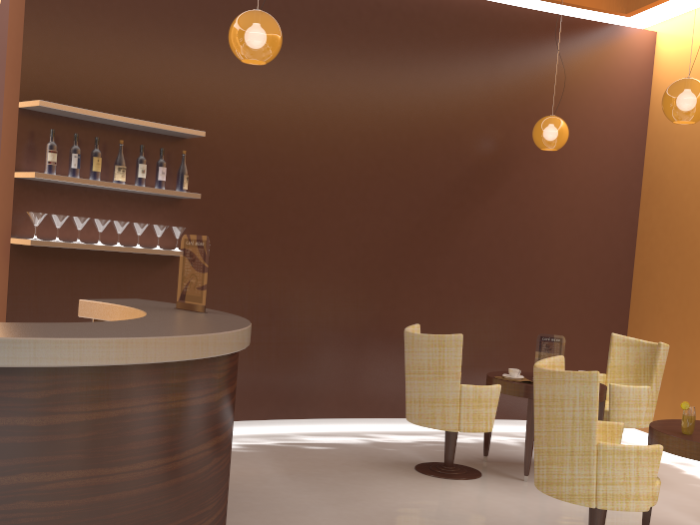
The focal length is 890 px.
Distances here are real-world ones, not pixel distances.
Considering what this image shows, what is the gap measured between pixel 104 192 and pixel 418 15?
3138mm

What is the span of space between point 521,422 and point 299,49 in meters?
3.93

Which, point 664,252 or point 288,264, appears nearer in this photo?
point 288,264

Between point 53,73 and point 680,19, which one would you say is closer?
point 53,73

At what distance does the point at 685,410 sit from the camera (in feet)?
15.1

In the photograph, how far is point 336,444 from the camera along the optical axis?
270 inches

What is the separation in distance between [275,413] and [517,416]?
236 cm

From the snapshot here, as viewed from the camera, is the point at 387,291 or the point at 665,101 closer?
the point at 665,101

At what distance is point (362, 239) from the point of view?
24.5ft

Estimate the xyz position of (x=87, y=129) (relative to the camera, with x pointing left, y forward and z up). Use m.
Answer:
(1.78, 6.07, 0.90)

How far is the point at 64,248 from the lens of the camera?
5990 mm

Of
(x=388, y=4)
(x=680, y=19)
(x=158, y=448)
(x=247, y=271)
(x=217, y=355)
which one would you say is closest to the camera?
(x=158, y=448)

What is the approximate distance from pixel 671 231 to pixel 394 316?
260 cm

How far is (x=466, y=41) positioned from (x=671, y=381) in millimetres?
3463

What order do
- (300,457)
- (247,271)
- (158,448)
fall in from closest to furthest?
(158,448) < (300,457) < (247,271)

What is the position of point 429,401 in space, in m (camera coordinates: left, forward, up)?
(-0.54, 5.96, -0.95)

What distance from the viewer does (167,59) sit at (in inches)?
254

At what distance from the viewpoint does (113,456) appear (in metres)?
3.27

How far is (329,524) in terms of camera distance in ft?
15.6

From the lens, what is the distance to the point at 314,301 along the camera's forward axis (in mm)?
7280

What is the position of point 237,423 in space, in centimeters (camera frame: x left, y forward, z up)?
(91, 707, -130)

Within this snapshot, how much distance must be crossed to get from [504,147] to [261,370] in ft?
9.73

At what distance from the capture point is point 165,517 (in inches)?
138
